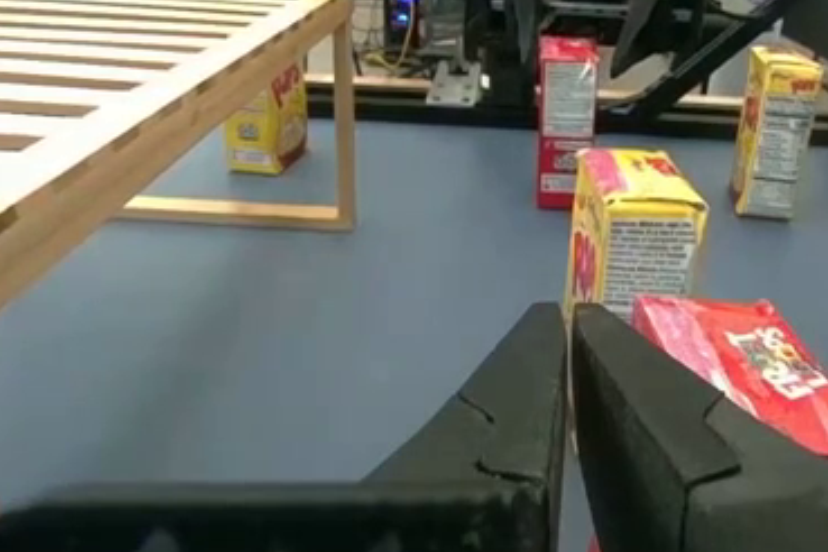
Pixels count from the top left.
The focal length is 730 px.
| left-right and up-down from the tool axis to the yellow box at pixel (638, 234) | 4.2 cm right; 5.0 cm down. |
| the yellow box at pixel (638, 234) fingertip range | 17.6 cm. |
